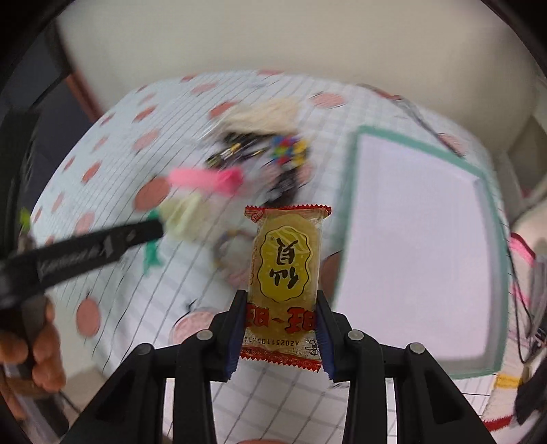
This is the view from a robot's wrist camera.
* **the point at (335, 387) depth value:** 0.15 metres
* **the point at (295, 385) compared to the point at (225, 246), nearer:** The point at (295, 385)
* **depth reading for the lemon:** Not visible
* **camera-to-green-rimmed white tray at (410, 260) distance:** 0.18 metres
* **yellow snack packet (x, y):** (286, 272)
